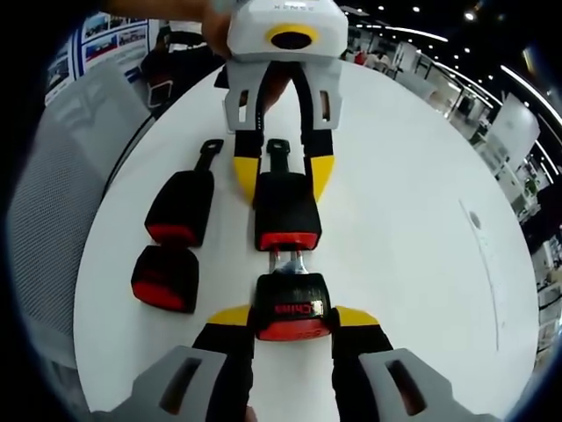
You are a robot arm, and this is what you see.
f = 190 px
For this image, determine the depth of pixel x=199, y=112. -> It's about 0.288 m away.
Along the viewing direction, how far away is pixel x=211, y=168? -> 0.204 m or so.
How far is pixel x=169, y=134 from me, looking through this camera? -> Somewhere near 0.242 m.
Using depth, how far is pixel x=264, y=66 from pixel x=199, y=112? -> About 0.248 m.
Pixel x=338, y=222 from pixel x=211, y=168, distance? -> Straight line: 0.157 m.
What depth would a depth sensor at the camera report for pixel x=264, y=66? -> Depth: 0.109 m.
